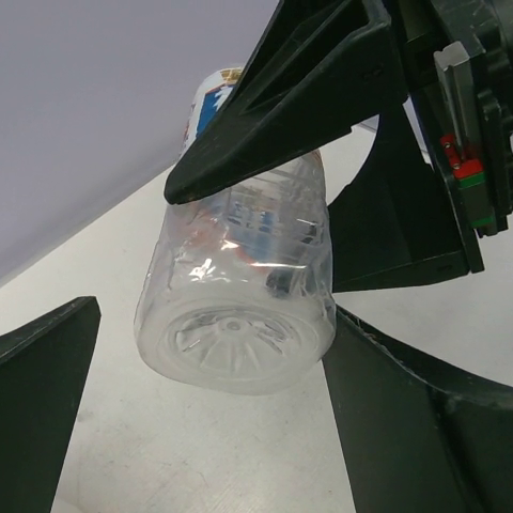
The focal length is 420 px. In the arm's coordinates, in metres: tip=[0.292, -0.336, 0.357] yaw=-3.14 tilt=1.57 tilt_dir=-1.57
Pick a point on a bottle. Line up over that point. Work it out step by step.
Bottle: pixel (235, 317)
Where the gripper would land: (206, 309)
Gap right in the image ≈ 0.013 m
Gap up in the image ≈ -0.018 m
Image right, in the arm's axes = (cos(yaw), sin(yaw)) = (cos(-3.14), sin(-3.14)) = (-1.000, -0.002)
Image up, in the arm's axes = (-sin(yaw), cos(yaw)) = (0.002, -1.000)
Move = gap right × image right + gap up × image up = 0.013 × (-1.000, -0.002) + (-0.018) × (0.002, -1.000) = (-0.013, 0.018) m
Target = tip + move = (0.292, -0.336) + (-0.013, 0.018) = (0.279, -0.318) m
Length of the move = √((-0.013)² + 0.018²) = 0.022 m
Lined up before moving (within 0.02 m)? 0.022 ≥ 0.02, so no
